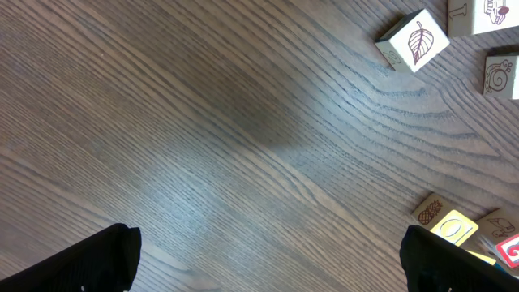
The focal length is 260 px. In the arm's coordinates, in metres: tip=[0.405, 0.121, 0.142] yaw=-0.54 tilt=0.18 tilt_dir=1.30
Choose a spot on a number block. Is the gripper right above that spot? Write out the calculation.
Number block: at (440, 219)
Where the gripper would land: (267, 139)
Gap right in the picture ≈ 0.146 m
Gap up in the picture ≈ -0.057 m
Picture right, in the arm's axes = (cos(yaw), sin(yaw)) = (cos(-0.54), sin(-0.54)) = (0.858, -0.514)
Picture up, in the arm's axes = (-sin(yaw), cos(yaw)) = (0.514, 0.858)
Move = gap right * picture right + gap up * picture up = 0.146 * (0.858, -0.514) + (-0.057) * (0.514, 0.858) = (0.096, -0.124) m
New position = tip + move = (0.405, 0.121) + (0.096, -0.124) = (0.501, -0.003) m
Length of the move = sqrt(0.096^2 + (-0.124)^2) = 0.157 m
Lined up (within 0.02 m)? 0.157 >= 0.02, so no
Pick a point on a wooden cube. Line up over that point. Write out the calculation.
Wooden cube: at (409, 45)
Where the gripper would land: (267, 139)
Gap right in the picture ≈ 0.096 m
Gap up in the picture ≈ 0.079 m
Picture right, in the arm's axes = (cos(yaw), sin(yaw)) = (cos(-0.54), sin(-0.54)) = (0.858, -0.514)
Picture up, in the arm's axes = (-sin(yaw), cos(yaw)) = (0.514, 0.858)
Move = gap right * picture right + gap up * picture up = 0.096 * (0.858, -0.514) + 0.079 * (0.514, 0.858) = (0.123, 0.018) m
New position = tip + move = (0.405, 0.121) + (0.123, 0.018) = (0.528, 0.139) m
Length of the move = sqrt(0.123^2 + 0.018^2) = 0.124 m
Lined up already (within 0.02 m)? 0.124 >= 0.02, so no
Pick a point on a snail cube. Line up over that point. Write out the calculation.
Snail cube: at (499, 88)
Where the gripper would land: (267, 139)
Gap right in the picture ≈ 0.173 m
Gap up in the picture ≈ 0.050 m
Picture right, in the arm's axes = (cos(yaw), sin(yaw)) = (cos(-0.54), sin(-0.54)) = (0.858, -0.514)
Picture up, in the arm's axes = (-sin(yaw), cos(yaw)) = (0.514, 0.858)
Move = gap right * picture right + gap up * picture up = 0.173 * (0.858, -0.514) + 0.050 * (0.514, 0.858) = (0.174, -0.046) m
New position = tip + move = (0.405, 0.121) + (0.174, -0.046) = (0.579, 0.075) m
Length of the move = sqrt(0.174^2 + (-0.046)^2) = 0.180 m
Lined up already (within 0.02 m)? 0.180 >= 0.02, so no
